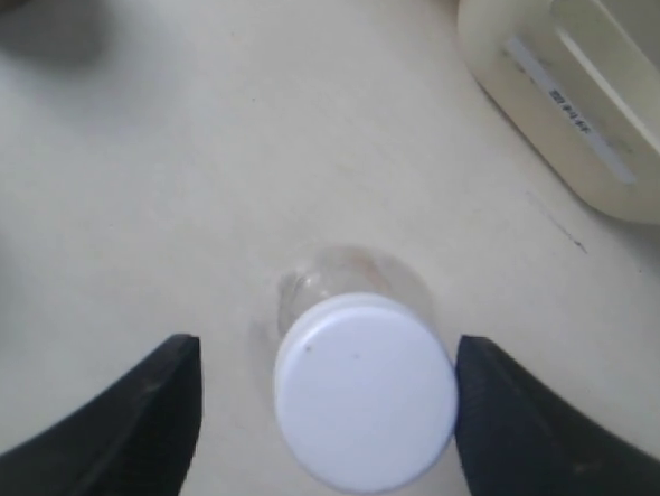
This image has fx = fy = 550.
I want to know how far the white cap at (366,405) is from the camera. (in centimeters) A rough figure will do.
Roughly 11 cm.
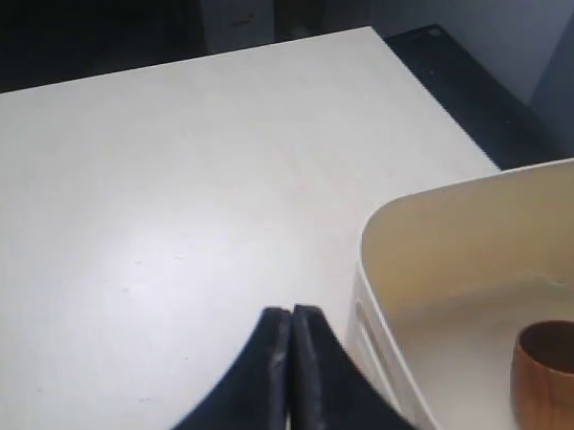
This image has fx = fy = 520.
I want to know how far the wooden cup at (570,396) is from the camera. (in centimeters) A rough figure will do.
Roughly 31 cm.
